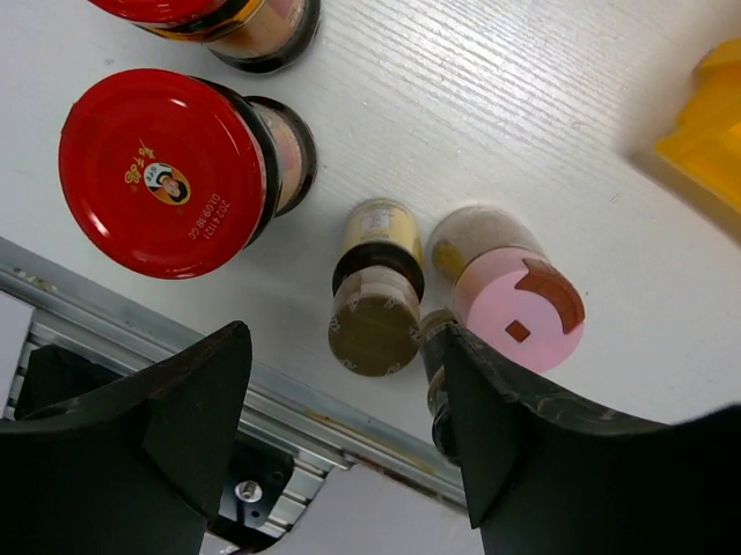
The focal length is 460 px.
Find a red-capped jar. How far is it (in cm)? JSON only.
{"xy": [163, 174], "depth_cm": 14.1}
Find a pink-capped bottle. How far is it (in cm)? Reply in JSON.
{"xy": [520, 313], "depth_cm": 17.7}
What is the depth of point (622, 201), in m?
0.265
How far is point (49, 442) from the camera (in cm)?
5.5
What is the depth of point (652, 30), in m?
0.237
